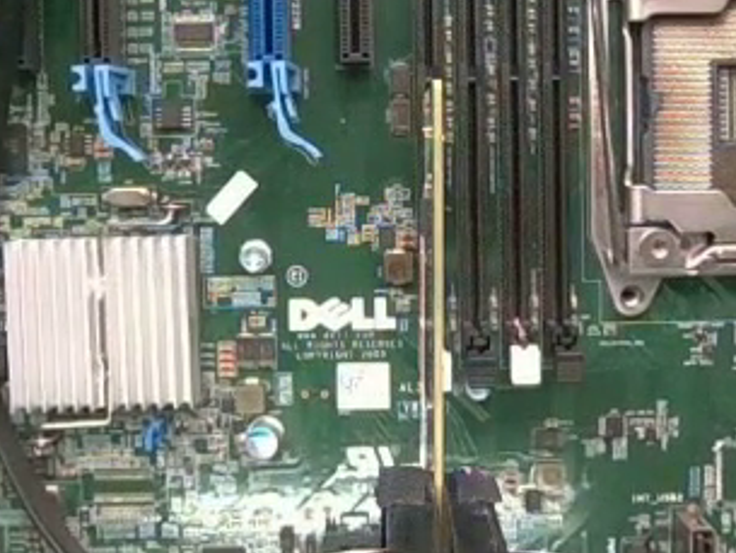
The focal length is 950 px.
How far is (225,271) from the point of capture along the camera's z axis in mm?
238

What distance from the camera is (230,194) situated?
23.6 cm

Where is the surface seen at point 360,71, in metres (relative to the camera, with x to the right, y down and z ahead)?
(-0.002, -0.051, 0.232)

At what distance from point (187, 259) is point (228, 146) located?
3.0 centimetres

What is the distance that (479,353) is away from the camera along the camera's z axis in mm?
225

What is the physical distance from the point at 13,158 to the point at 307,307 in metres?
0.08

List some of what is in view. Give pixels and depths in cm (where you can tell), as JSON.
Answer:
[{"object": "silver heatsink", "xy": [104, 315], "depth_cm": 23.2}, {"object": "ram", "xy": [437, 266]}]

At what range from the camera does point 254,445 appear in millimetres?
241

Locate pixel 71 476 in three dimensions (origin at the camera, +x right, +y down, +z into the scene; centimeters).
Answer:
(-7.4, 5.0, 24.4)

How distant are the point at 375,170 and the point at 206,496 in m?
0.09

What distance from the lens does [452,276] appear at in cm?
23.3

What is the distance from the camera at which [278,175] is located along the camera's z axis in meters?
0.24

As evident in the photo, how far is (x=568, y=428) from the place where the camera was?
241 millimetres

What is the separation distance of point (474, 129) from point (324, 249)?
1.87 inches

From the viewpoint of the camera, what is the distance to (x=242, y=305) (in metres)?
0.24
